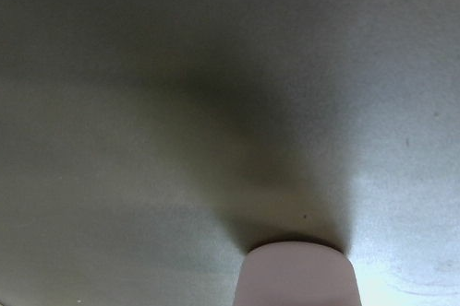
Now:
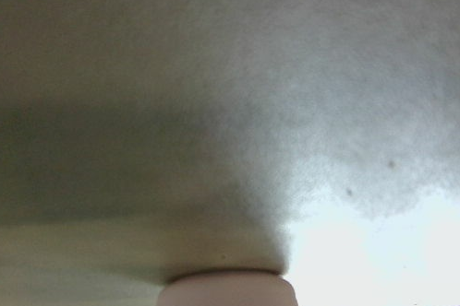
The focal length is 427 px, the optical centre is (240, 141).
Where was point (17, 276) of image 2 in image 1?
[151, 216]
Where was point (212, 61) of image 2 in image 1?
[349, 20]
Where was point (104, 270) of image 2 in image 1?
[215, 219]
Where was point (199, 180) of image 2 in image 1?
[316, 114]
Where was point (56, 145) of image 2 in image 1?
[251, 71]
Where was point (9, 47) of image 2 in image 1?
[264, 4]
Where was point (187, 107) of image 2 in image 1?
[328, 50]
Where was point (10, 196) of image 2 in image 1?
[202, 115]
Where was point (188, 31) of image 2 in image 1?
[343, 2]
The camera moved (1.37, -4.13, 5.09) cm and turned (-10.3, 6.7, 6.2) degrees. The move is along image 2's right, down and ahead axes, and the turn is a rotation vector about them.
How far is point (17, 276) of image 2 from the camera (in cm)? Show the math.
Match in image 1: (151, 216)
Lens distortion: small
Without the rotation = (151, 216) rotated by (10.3, -6.7, -6.2) degrees = (104, 152)
Parallax in y = 152 - 276 = -124 px
Pixels from centre = 152 - 141 = 11 px
Depth = (focal length * move down - pixels from centre * move ahead) / parallax = (427 * (-4.13) - 11 * 5.09) / (-124) = (-1763.51 - 55.99) / (-124) = -1819.5 / (-124) = 14.7 cm
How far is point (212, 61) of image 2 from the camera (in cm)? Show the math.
Match in image 1: (349, 20)
Lens distortion: small
Without the rotation = (349, 20) rotated by (10.3, -6.7, -6.2) degrees = (284, -74)
Parallax in y = -74 - 61 = -135 px
Pixels from centre = -74 - 141 = -215 px
Depth = (focal length * move down - pixels from centre * move ahead) / parallax = (427 * (-4.13) - (-215) * 5.09) / (-135) = (-1763.51 - (-1094.35)) / (-135) = -669.16 / (-135) = 5.0 cm
